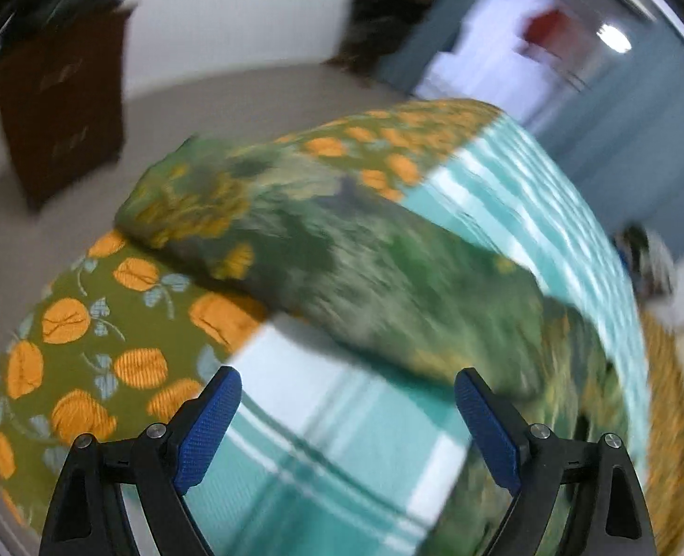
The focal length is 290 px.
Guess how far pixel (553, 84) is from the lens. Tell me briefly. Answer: The camera's distance to pixel (553, 84) comes out to 1.533m.
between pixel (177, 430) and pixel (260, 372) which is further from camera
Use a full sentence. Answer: Of pixel (177, 430) and pixel (260, 372), the camera is farther from pixel (260, 372).
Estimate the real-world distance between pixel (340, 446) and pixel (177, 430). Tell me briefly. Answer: A string stretched from pixel (340, 446) to pixel (177, 430) would measure 0.128m.
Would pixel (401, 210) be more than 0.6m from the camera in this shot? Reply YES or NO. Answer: NO
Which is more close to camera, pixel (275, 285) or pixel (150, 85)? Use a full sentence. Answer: Checking pixel (275, 285) against pixel (150, 85), the one with less depth is pixel (275, 285).
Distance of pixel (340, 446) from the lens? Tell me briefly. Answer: The range from the camera to pixel (340, 446) is 0.164m.
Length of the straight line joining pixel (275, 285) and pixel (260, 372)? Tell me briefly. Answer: The distance from pixel (275, 285) to pixel (260, 372) is 0.055m.
